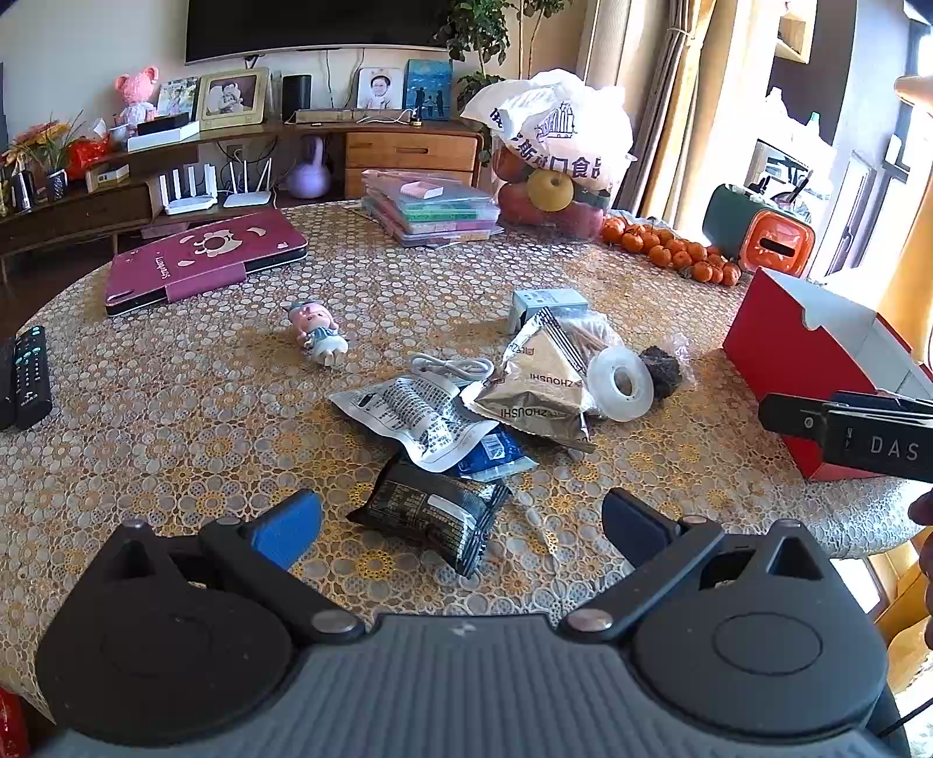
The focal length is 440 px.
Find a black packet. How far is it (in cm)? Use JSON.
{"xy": [442, 511], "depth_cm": 21.7}
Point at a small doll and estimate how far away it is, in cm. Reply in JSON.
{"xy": [315, 330], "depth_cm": 33.5}
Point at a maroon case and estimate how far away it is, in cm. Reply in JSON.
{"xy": [211, 256], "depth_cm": 43.0}
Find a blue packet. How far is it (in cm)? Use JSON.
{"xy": [497, 456], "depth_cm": 26.8}
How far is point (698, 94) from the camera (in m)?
1.24
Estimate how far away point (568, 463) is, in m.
0.29
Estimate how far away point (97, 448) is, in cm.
23.8
